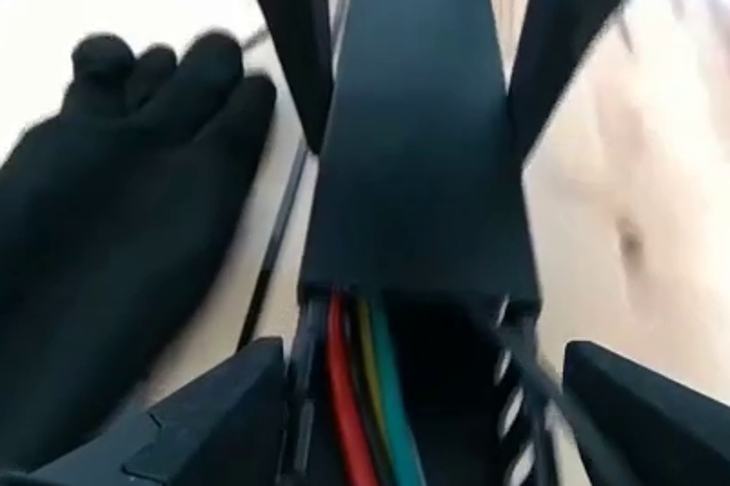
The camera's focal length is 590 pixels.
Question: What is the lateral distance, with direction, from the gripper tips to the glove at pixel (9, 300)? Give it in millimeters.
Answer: left: 107 millimetres

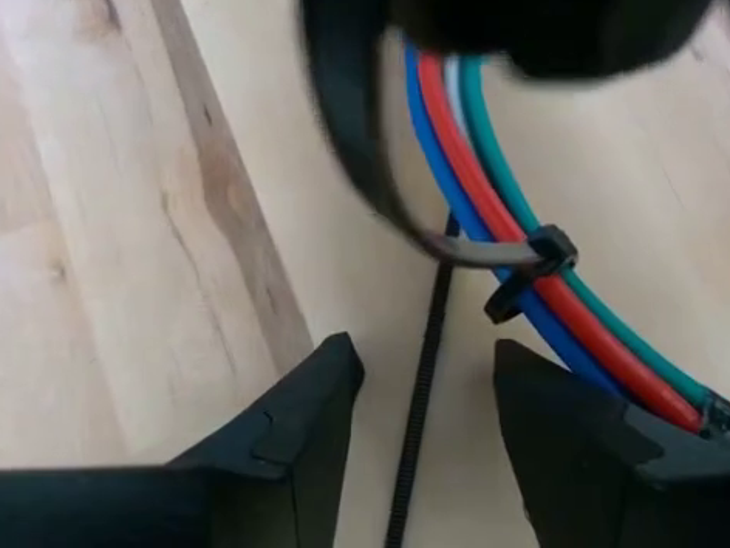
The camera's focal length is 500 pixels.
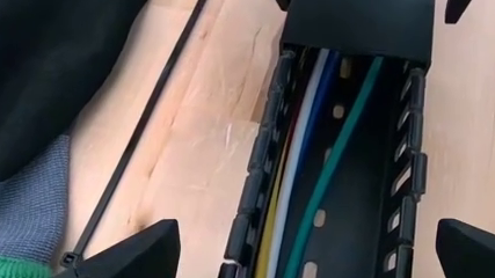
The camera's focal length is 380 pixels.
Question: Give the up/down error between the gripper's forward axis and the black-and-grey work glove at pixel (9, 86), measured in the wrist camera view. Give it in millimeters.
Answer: up: 34 millimetres

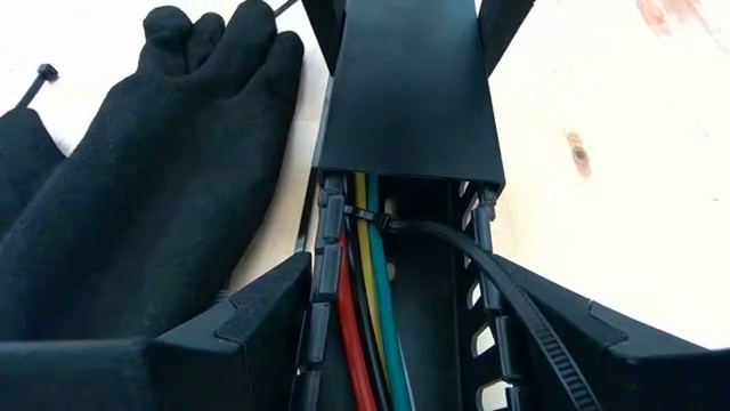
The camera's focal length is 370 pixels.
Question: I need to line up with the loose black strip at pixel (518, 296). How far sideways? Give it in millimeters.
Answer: right: 24 millimetres

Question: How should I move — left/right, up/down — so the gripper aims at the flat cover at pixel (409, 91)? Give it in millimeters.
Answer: right: 2 millimetres / up: 50 millimetres

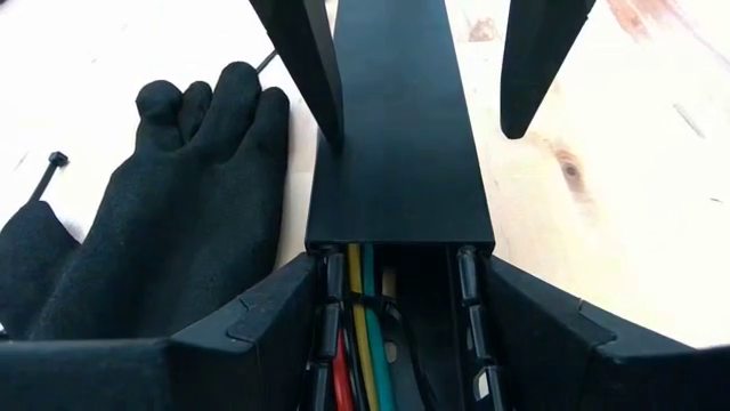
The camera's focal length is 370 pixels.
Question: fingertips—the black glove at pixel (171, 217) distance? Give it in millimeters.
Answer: 95 millimetres

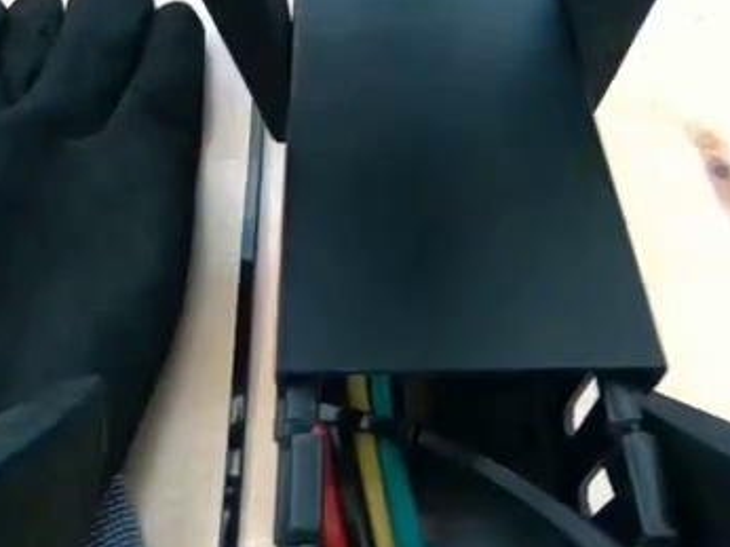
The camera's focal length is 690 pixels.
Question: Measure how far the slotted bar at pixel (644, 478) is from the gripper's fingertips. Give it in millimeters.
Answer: 41 millimetres

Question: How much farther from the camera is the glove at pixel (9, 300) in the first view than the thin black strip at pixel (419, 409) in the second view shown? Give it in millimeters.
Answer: 48 millimetres

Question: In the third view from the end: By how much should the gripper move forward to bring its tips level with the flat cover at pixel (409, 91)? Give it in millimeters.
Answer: 24 millimetres

